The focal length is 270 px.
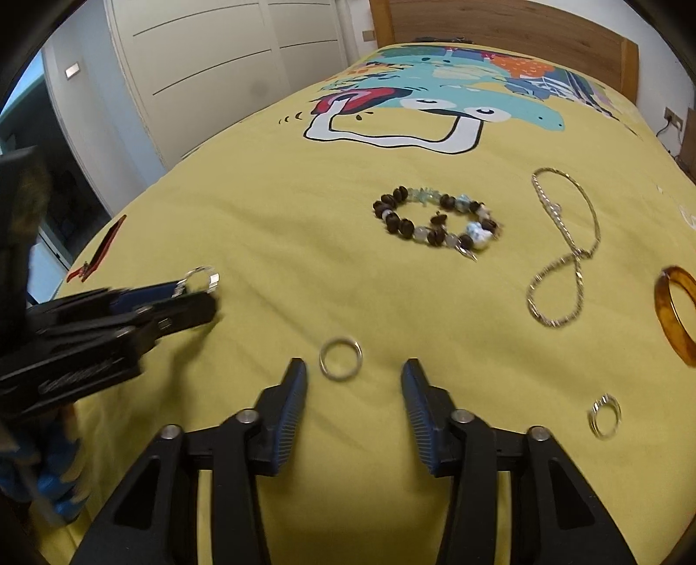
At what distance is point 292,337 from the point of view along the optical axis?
0.133 m

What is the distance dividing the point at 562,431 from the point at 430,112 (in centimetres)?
36.0

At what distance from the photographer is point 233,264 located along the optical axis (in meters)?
0.175

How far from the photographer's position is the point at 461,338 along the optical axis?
113 mm

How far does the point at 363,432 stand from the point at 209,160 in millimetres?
480

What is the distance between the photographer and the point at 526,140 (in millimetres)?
211

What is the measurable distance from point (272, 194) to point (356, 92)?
39.1 cm

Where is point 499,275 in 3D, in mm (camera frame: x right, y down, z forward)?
(76, -11, 126)

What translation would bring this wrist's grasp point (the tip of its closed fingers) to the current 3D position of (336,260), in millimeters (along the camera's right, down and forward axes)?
(-11, -57, 25)

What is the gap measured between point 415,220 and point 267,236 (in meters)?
0.104

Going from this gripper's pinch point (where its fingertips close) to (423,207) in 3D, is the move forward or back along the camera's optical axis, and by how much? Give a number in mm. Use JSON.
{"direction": "forward", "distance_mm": 37}

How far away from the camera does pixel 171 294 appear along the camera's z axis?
0.152m

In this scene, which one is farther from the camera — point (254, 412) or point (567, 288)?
point (567, 288)

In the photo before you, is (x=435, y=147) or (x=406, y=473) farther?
(x=435, y=147)

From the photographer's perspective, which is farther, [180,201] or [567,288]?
[180,201]

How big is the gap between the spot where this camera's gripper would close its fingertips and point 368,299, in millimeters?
36

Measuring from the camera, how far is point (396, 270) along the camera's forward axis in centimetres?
14.1

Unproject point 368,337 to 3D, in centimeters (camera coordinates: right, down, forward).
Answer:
(0.7, 1.9, 12.4)

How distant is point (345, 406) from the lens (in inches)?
4.24

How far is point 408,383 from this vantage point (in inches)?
3.95

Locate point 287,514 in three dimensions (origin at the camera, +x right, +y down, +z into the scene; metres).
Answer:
(-0.028, 0.091, 0.083)

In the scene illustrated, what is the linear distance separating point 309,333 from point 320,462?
62 mm

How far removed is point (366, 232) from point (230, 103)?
1.149 metres

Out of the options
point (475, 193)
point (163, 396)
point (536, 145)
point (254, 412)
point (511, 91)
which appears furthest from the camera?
point (511, 91)

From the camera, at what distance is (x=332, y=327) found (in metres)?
0.131

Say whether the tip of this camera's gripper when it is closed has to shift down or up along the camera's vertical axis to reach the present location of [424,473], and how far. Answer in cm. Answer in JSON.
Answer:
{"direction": "down", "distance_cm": 3.1}

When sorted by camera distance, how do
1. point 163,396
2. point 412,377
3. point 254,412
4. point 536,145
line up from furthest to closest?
point 536,145 → point 163,396 → point 412,377 → point 254,412
